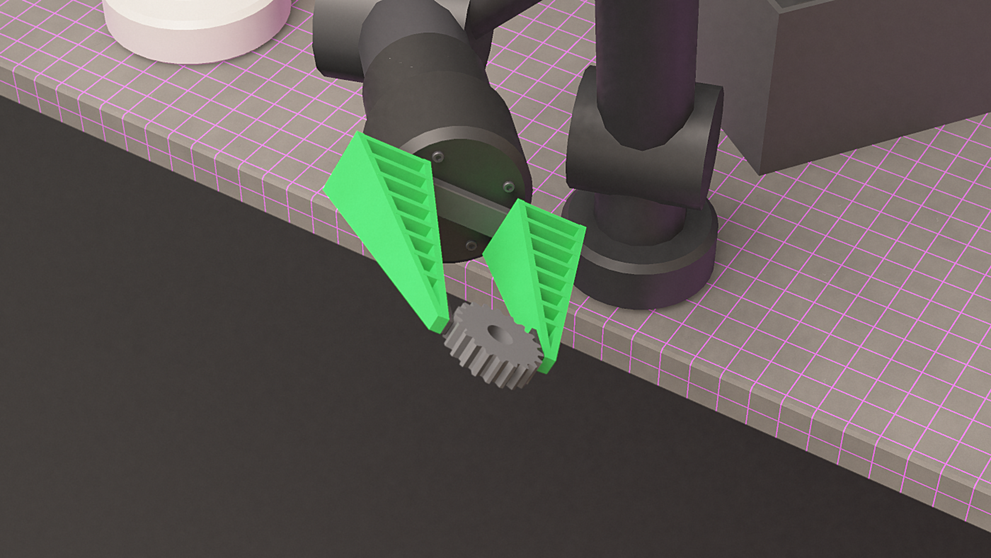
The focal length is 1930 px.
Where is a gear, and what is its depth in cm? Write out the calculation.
Location: (493, 345)
Edge pixels: (453, 320), (534, 373)
Apparent size = √((534 − 453)² + (373 − 320)²) = 97 px
Actual size ≈ 3.6 cm
Depth = focal length × actual size / apparent size = 1930 × 3.6 / 97 = 71.6 cm
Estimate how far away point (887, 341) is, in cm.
107.2
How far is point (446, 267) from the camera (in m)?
1.127
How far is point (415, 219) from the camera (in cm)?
74.8
